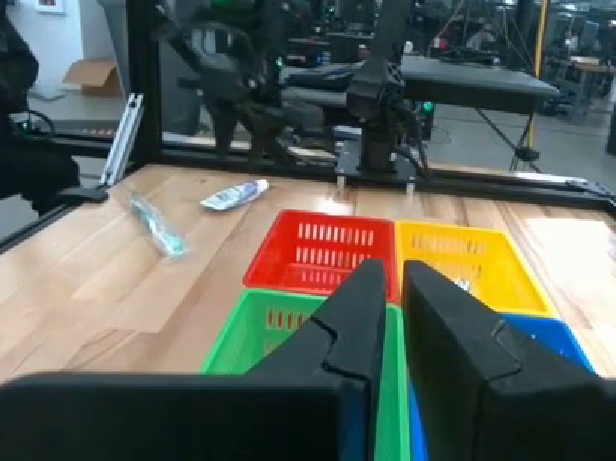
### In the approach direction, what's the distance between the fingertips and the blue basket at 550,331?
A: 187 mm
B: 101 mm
A

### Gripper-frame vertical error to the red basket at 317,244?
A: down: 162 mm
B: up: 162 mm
A

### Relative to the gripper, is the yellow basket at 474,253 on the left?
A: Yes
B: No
B

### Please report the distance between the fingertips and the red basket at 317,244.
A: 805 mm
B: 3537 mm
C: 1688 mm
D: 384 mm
D

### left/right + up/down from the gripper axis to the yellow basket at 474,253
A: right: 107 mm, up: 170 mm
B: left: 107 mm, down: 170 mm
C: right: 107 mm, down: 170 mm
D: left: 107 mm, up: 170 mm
C

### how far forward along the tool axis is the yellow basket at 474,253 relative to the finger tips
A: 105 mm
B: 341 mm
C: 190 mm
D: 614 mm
B

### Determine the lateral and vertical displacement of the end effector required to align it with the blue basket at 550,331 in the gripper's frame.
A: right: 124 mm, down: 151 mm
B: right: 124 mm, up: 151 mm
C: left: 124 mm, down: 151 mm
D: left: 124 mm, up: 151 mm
A

